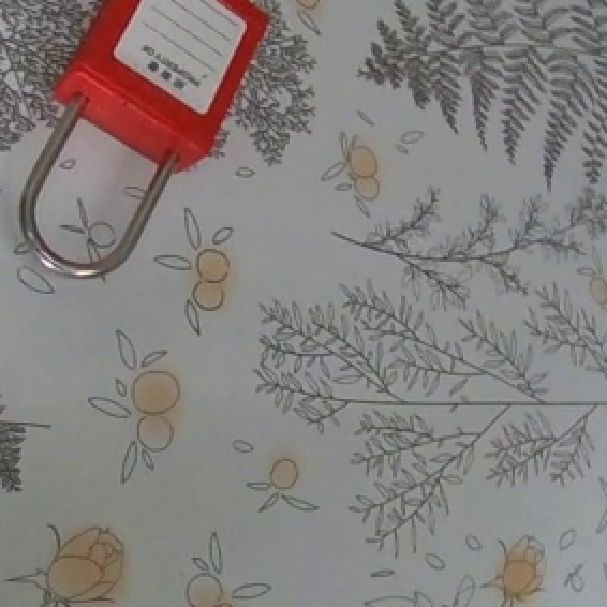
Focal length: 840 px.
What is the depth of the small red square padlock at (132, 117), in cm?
20.2
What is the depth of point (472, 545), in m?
0.249
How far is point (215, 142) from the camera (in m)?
0.207
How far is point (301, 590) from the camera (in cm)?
22.1
